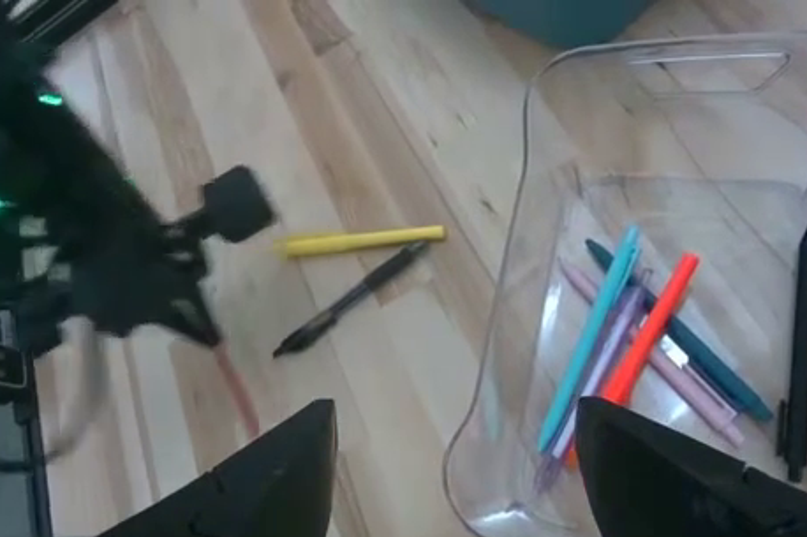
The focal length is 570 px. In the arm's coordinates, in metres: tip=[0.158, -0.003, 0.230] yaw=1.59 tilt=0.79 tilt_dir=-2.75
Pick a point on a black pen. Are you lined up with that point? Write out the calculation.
Black pen: pixel (300, 340)
Where the gripper would land if it went straight down: (568, 500)
Gap right in the image ≈ -0.180 m
Gap up in the image ≈ 0.116 m
Image right, in the arm's axes = (cos(yaw), sin(yaw)) = (cos(1.59), sin(1.59)) = (-0.019, 1.000)
Image up, in the arm's axes = (-sin(yaw), cos(yaw)) = (-1.000, -0.019)
Move = gap right × image right + gap up × image up = -0.180 × (-0.019, 1.000) + 0.116 × (-1.000, -0.019) = (-0.113, -0.182) m
New position = tip + move = (0.158, -0.003) + (-0.113, -0.182) = (0.045, -0.185) m
Distance to move = √((-0.113)² + (-0.182)²) = 0.214 m
Lined up (within 0.02 m)? 0.214 ≥ 0.02, so no
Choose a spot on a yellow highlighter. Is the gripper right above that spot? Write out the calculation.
Yellow highlighter: pixel (332, 243)
Where the gripper would land if it went straight down: (568, 500)
Gap right in the image ≈ -0.156 m
Gap up in the image ≈ 0.191 m
Image right, in the arm's axes = (cos(yaw), sin(yaw)) = (cos(1.59), sin(1.59)) = (-0.019, 1.000)
Image up, in the arm's axes = (-sin(yaw), cos(yaw)) = (-1.000, -0.019)
Move = gap right × image right + gap up × image up = -0.156 × (-0.019, 1.000) + 0.191 × (-1.000, -0.019) = (-0.188, -0.160) m
New position = tip + move = (0.158, -0.003) + (-0.188, -0.160) = (-0.030, -0.163) m
Distance to move = √((-0.188)² + (-0.160)²) = 0.247 m
Lined up (within 0.02 m)? 0.247 ≥ 0.02, so no
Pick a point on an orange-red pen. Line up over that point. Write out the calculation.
Orange-red pen: pixel (624, 375)
Where the gripper would land if it went straight down: (568, 500)
Gap right in the image ≈ 0.038 m
Gap up in the image ≈ 0.066 m
Image right, in the arm's axes = (cos(yaw), sin(yaw)) = (cos(1.59), sin(1.59)) = (-0.019, 1.000)
Image up, in the arm's axes = (-sin(yaw), cos(yaw)) = (-1.000, -0.019)
Move = gap right × image right + gap up × image up = 0.038 × (-0.019, 1.000) + 0.066 × (-1.000, -0.019) = (-0.067, 0.037) m
New position = tip + move = (0.158, -0.003) + (-0.067, 0.037) = (0.091, 0.034) m
Distance to move = √((-0.067)² + 0.037²) = 0.077 m
Lined up before moving (within 0.02 m)? 0.077 ≥ 0.02, so no
